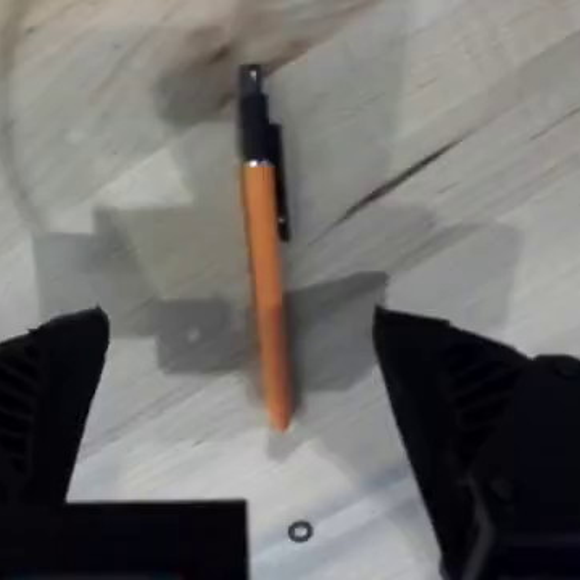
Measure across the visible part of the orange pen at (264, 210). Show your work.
Real size ≈ 14.3 cm
Endpoints: (251, 64), (285, 428)
Size in the image = √((285 − 251)² + (428 − 64)²) = 366 px
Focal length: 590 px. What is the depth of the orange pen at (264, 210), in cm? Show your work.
Depth = focal length × real size ÷ size in the image = 590 × 14.3 ÷ 366 = 23.1 cm
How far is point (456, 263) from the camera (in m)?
0.23
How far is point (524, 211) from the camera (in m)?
0.23
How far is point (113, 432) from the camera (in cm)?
25.5
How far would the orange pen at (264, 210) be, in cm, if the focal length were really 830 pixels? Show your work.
Depth = focal length × real size ÷ size in the image = 830 × 14.3 ÷ 366 = 32.4 cm
